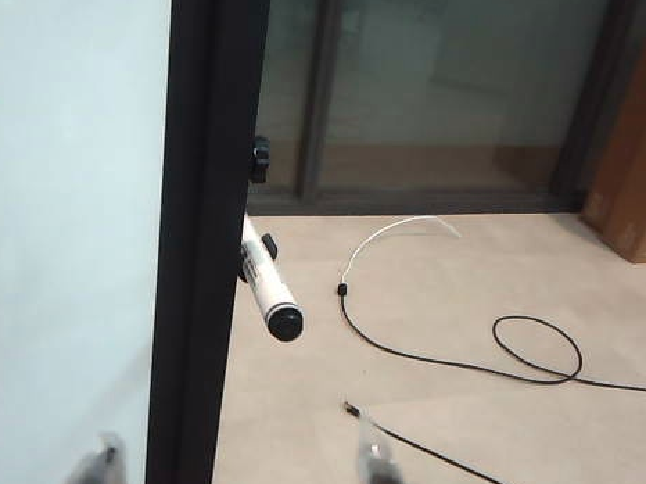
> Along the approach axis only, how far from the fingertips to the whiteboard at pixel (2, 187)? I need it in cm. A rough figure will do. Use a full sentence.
The approach-axis offset between the TCP and the whiteboard at pixel (2, 187) is 16 cm.
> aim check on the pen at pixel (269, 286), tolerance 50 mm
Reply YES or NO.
NO
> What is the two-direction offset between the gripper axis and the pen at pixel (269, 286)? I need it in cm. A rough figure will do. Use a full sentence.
The in-plane displacement from the gripper axis to the pen at pixel (269, 286) amounts to 1 cm left and 9 cm down.
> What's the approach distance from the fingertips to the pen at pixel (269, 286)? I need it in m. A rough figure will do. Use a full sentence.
In the gripper's forward direction, the gap from the tips to the pen at pixel (269, 286) measures 0.15 m.
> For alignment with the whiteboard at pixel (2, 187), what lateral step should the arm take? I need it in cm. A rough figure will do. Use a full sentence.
To line the gripper up with the whiteboard at pixel (2, 187), it needs to move 12 cm left.
